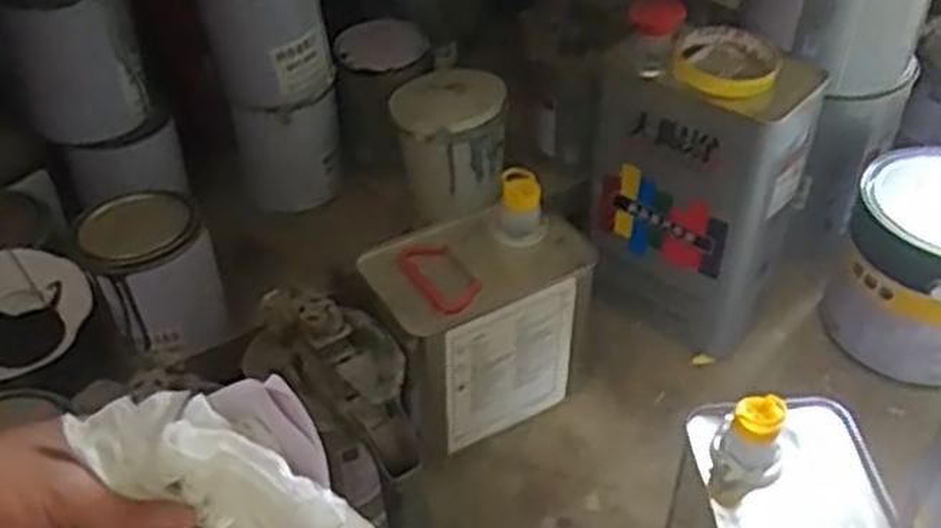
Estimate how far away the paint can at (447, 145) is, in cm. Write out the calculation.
Edge pixels: (447, 69), (447, 219)
Real size ~ 15.0 cm
Size in pixels = 219 - 69 = 150 px
Focal length ~ 940 px
Depth = focal length * real size / size in pixels = 940 * 15.0 / 150 = 94.0 cm
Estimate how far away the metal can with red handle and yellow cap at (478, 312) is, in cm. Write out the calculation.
Edge pixels: (405, 349), (596, 254)
Real size ~ 18.3 cm
Size in pixels = sqrt((596 - 405)**2 + (349 - 254)**2) = 213 px
Depth = focal length * real size / size in pixels = 940 * 18.3 / 213 = 80.8 cm
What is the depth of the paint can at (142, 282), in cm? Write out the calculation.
Edge pixels: (131, 192), (185, 356)
Real size ~ 14.3 cm
Size in pixels = sqrt((185 - 131)**2 + (356 - 192)**2) = 173 px
Depth = focal length * real size / size in pixels = 940 * 14.3 / 173 = 77.7 cm
